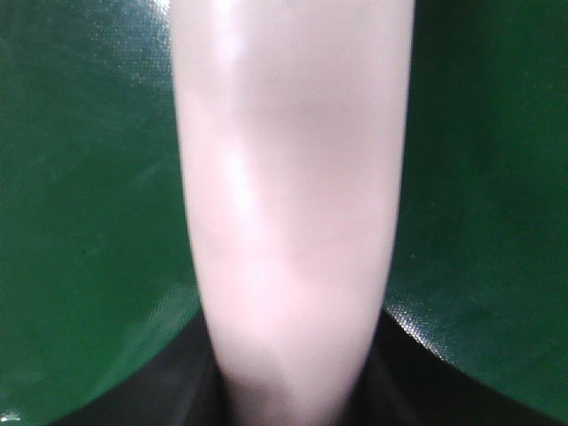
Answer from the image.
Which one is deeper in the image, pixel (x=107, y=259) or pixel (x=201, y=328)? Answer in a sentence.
Pixel (x=107, y=259) is deeper.
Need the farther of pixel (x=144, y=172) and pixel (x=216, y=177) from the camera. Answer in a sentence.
I'd go with pixel (x=144, y=172).
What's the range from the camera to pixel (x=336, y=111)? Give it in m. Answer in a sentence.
The camera is 0.072 m from pixel (x=336, y=111).
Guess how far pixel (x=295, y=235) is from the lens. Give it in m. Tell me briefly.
Somewhere near 0.075 m.
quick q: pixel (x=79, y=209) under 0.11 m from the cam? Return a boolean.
False
